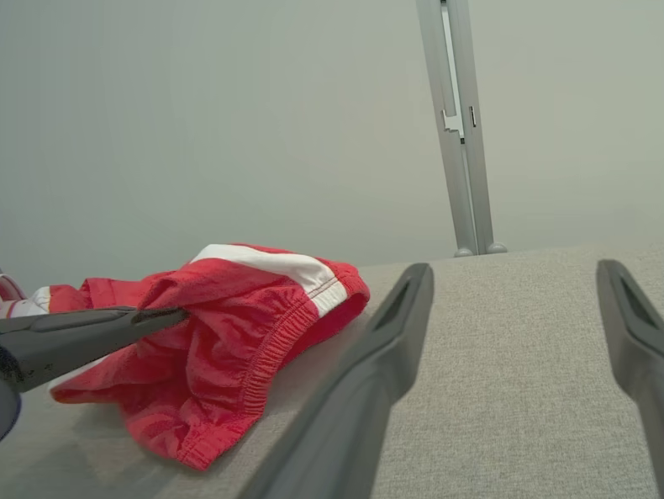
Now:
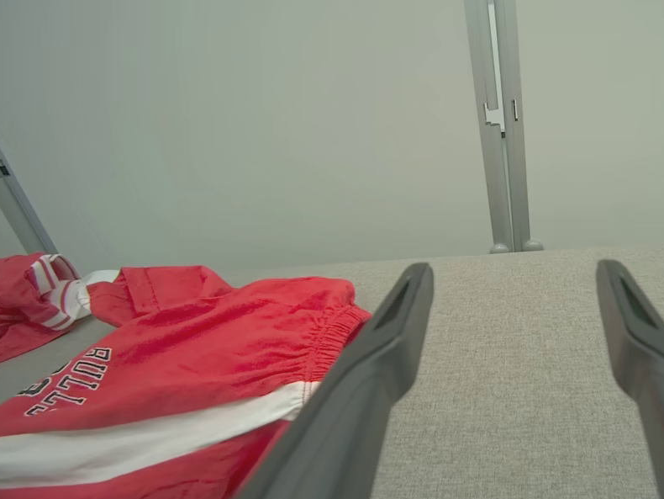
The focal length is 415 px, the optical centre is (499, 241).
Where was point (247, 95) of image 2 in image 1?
[199, 105]
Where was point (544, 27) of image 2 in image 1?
[498, 35]
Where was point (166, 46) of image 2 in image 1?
[113, 56]
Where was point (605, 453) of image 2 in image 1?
[552, 443]
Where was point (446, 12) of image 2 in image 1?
[401, 20]
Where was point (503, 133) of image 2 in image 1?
[463, 139]
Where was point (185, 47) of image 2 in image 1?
[132, 57]
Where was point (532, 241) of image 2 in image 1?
[496, 244]
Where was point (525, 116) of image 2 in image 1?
[483, 123]
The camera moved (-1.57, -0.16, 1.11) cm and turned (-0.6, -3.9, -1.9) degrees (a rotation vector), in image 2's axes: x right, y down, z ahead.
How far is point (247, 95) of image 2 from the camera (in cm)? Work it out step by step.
Match in image 1: (199, 105)
Lens distortion: too large to triangulate
Estimated depth ≈ 70.2 cm
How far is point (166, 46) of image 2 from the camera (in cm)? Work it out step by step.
Match in image 1: (113, 56)
Lens distortion: too large to triangulate
Estimated depth ≈ 67.3 cm
